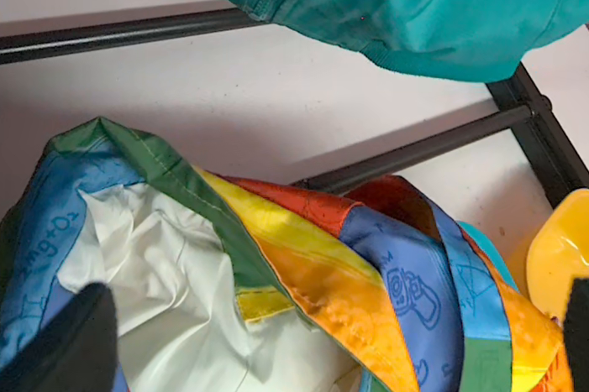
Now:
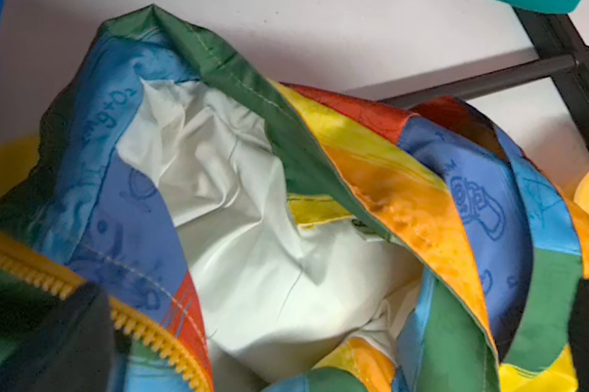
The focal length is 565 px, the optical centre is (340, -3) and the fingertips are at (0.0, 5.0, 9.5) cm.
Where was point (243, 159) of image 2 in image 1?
[190, 261]
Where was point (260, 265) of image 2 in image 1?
[207, 367]
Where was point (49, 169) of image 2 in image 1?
out of view
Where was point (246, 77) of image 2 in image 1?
[190, 183]
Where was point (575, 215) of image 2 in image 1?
[506, 297]
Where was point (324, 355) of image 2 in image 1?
out of view
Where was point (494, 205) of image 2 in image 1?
[429, 293]
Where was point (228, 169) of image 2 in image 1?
[177, 270]
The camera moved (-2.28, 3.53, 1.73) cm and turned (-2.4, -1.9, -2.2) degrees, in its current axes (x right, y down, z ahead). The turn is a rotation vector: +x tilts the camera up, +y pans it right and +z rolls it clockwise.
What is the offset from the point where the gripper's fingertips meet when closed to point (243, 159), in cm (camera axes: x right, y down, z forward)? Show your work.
In image 1: (190, 261)
Lens distortion: small, but non-square pixels can throw off triangulation
Estimated depth ≈ 27.6 cm
Right of the camera ≈ -4.8 cm
Down from the camera ≈ 7.4 cm
From the fingertips = (right, down, depth) − fingertips = (-4.8, 7.4, 27.6) − (0.0, 5.0, 9.5) = (-4.8, 2.4, 18.1) cm
If I closed now, would that point be between the fingertips? no
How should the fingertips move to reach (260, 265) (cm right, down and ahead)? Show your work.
In image 1: (207, 367)
Lens distortion: small, but non-square pixels can throw off triangulation
Estimated depth ≈ 26.0 cm
Right of the camera ≈ -3.7 cm
Down from the camera ≈ 11.6 cm
From the fingertips = (right, down, depth) − fingertips = (-3.7, 11.6, 26.0) − (0.0, 5.0, 9.5) = (-3.7, 6.6, 16.5) cm
If I closed now, would that point be between the fingertips? no
